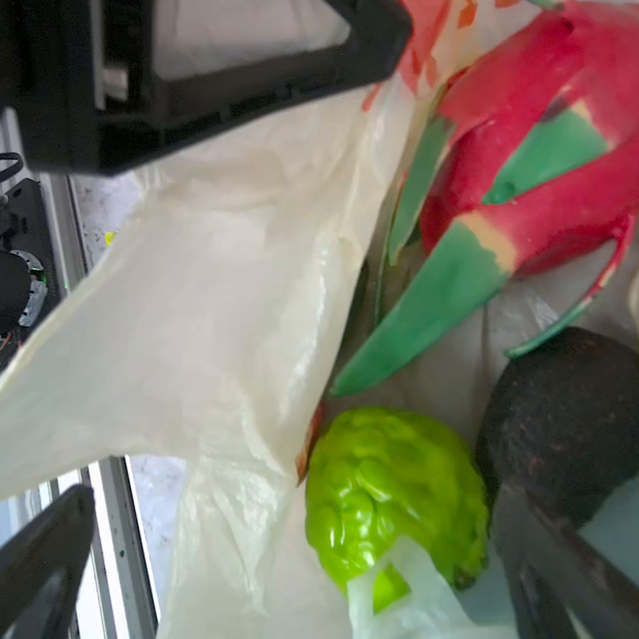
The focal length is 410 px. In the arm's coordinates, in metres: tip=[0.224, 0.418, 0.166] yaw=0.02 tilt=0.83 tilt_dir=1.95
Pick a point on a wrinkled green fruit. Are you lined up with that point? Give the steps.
Wrinkled green fruit: at (395, 480)
Where the gripper would land if it went straight down: (359, 461)
Offset right in the image ≈ 0.013 m
Offset up in the image ≈ -0.005 m
Image right, in the arm's axes = (cos(yaw), sin(yaw)) = (cos(0.02), sin(0.02)) = (1.000, 0.020)
Image up, in the arm's axes = (-sin(yaw), cos(yaw)) = (-0.020, 1.000)
Move = offset right · image right + offset up · image up = 0.013 · (1.000, 0.020) + (-0.005) · (-0.020, 1.000) = (0.013, -0.005) m
Target = tip + move = (0.224, 0.418) + (0.013, -0.005) = (0.237, 0.413) m
Distance to move = √(0.013² + (-0.005)²) = 0.014 m
Lined up (within 0.02 m)? 0.014 < 0.02, so yes
